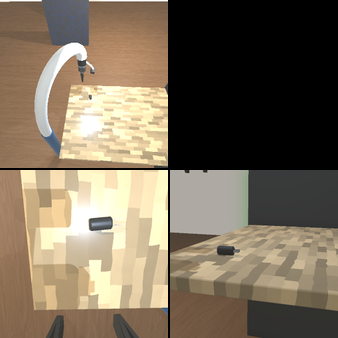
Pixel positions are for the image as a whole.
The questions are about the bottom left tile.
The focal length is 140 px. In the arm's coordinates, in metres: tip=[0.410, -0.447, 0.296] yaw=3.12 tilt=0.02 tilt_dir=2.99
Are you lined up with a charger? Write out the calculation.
Charger: pixel (101, 223)
Going straight down, the gripper lands at: (78, 256)
Error right in the picture ≈ 0.044 m
Error up in the picture ≈ 0.069 m
Picture right, in the arm's axes = (cos(yaw), sin(yaw)) = (cos(3.12), sin(3.12)) = (-1.000, 0.022)
Picture up, in the arm's axes = (-sin(yaw), cos(yaw)) = (-0.022, -1.000)
Move = error right × picture right + error up × picture up = 0.044 × (-1.000, 0.022) + 0.069 × (-0.022, -1.000) = (-0.046, -0.068) m
New position = tip + move = (0.410, -0.447) + (-0.046, -0.068) = (0.364, -0.515) m
Distance to move = √((-0.046)² + (-0.068)²) = 0.082 m
Lined up (within 0.02 m)? 0.082 ≥ 0.02, so no
